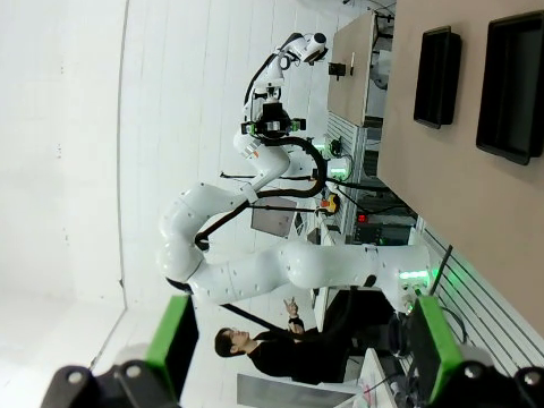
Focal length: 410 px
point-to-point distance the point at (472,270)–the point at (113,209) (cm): 334
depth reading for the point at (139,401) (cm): 8
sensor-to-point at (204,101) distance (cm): 334
